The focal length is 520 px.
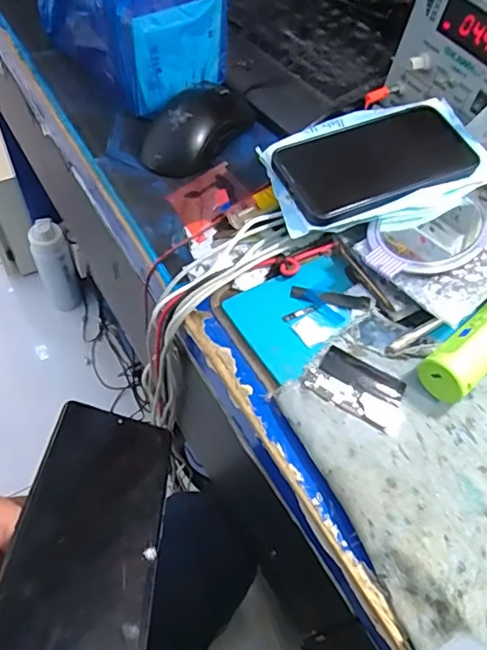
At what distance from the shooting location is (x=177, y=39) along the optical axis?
479 millimetres

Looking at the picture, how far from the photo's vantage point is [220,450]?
0.613 metres

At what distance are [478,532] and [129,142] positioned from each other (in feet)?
1.440

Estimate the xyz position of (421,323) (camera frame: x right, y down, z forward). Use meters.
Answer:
(0.135, -0.001, 0.392)

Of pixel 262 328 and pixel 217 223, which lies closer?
pixel 262 328

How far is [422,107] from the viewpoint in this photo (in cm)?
46.1

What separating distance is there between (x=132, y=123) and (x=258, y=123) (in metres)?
0.124

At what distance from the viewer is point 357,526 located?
308 mm

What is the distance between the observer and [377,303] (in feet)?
1.311

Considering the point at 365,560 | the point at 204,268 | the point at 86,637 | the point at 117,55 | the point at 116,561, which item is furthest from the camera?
the point at 117,55

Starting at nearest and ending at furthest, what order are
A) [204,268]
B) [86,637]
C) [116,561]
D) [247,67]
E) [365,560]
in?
[86,637], [116,561], [365,560], [204,268], [247,67]

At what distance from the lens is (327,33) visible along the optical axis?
579 millimetres

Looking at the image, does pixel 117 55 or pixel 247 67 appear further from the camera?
pixel 247 67

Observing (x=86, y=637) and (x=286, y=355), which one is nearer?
(x=86, y=637)

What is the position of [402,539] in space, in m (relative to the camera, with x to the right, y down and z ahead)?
(0.093, 0.124, 0.301)

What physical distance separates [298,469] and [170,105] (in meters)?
0.341

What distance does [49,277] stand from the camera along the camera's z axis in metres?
1.255

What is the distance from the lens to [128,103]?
0.508 m

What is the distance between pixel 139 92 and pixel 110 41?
0.048 m

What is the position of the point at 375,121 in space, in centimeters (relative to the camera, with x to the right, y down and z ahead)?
(11.4, -17.6, 44.9)

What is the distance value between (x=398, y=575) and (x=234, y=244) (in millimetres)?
257

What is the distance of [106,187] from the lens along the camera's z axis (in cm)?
46.3

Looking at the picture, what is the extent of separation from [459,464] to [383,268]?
142mm
